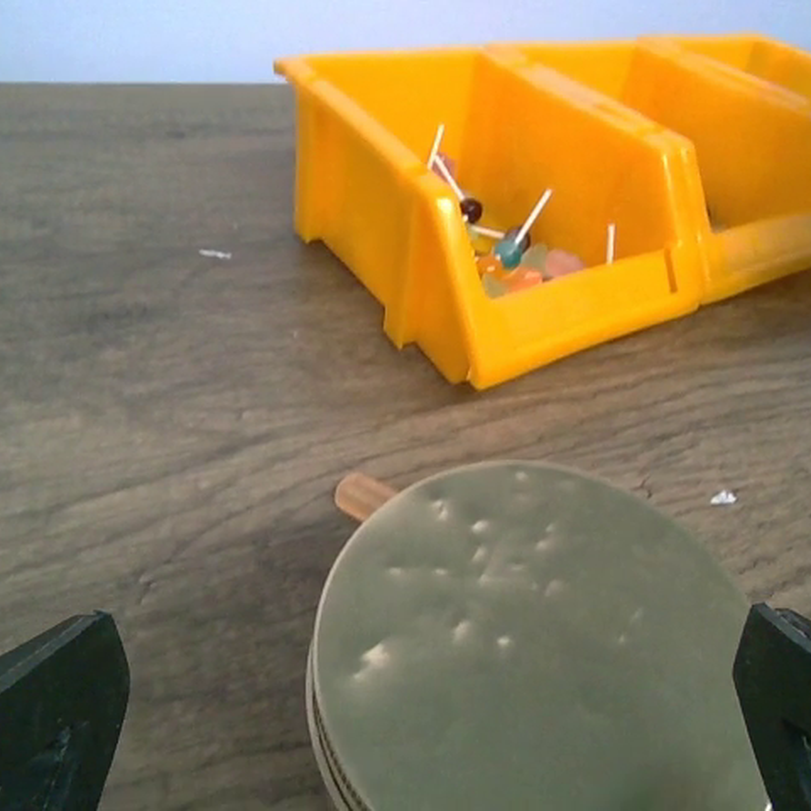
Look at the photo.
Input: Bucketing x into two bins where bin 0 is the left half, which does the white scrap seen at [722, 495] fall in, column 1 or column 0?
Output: column 1
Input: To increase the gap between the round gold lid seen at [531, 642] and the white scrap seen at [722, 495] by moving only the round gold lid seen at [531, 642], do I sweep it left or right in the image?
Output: left
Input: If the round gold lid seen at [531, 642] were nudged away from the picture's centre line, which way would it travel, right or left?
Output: right
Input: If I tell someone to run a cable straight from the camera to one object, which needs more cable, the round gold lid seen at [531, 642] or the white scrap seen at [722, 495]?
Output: the white scrap
